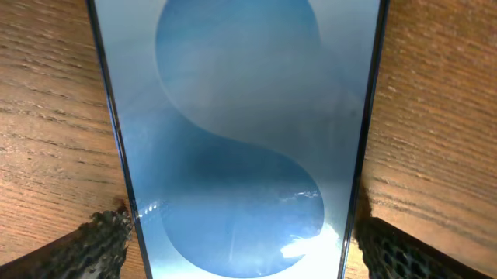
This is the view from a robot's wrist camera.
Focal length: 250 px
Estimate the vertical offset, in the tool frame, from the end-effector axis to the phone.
5.7 centimeters up
